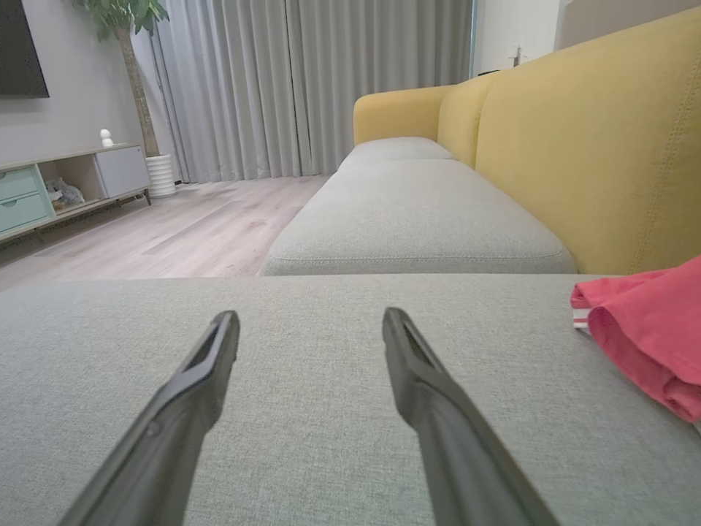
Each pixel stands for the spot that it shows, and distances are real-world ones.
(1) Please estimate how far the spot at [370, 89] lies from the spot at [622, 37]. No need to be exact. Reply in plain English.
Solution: I'd say 2.9 m.
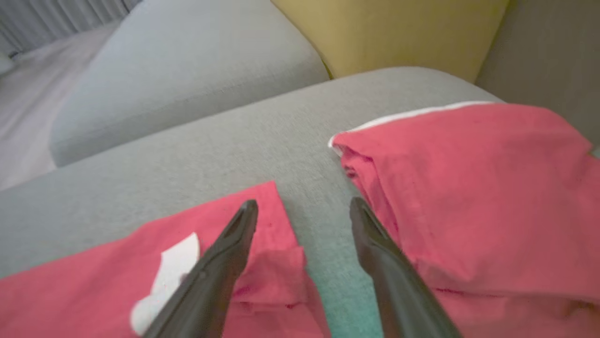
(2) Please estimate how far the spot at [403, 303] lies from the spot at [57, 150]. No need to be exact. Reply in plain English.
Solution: I'd say 0.6 m.
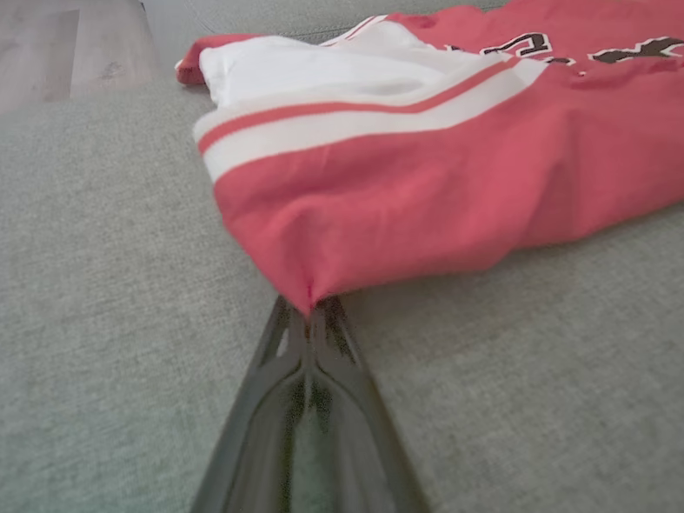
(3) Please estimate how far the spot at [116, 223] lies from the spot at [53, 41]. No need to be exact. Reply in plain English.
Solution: I'd say 1.7 m.
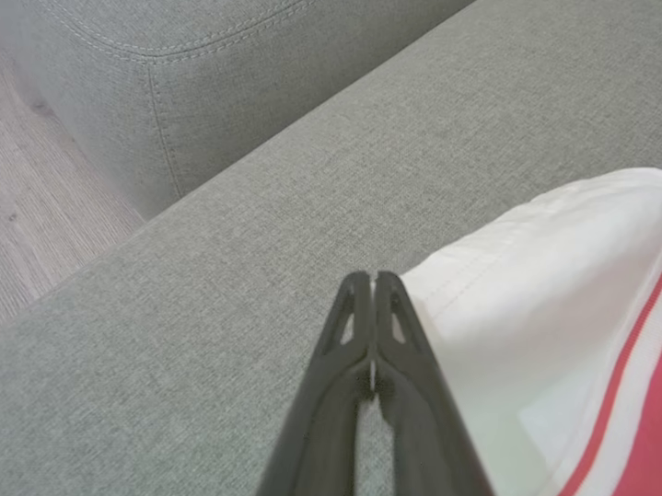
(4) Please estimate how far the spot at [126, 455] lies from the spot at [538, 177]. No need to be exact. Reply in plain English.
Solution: I'd say 0.2 m.
